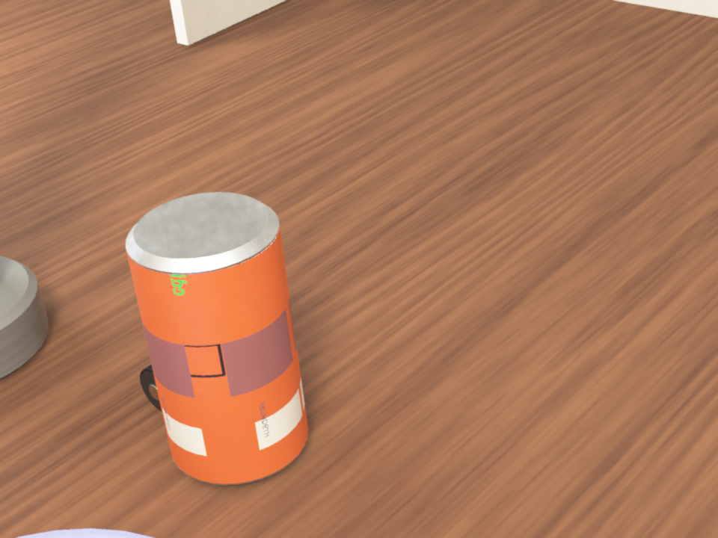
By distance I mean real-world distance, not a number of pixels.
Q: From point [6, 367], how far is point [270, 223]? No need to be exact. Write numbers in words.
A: Twenty-one centimetres.
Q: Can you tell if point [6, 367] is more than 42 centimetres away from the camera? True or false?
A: True.
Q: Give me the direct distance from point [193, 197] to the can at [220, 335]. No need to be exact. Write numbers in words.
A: Seven centimetres.
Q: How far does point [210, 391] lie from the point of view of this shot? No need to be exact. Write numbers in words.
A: Fifty centimetres.
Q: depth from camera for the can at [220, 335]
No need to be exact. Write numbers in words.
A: Forty-eight centimetres.
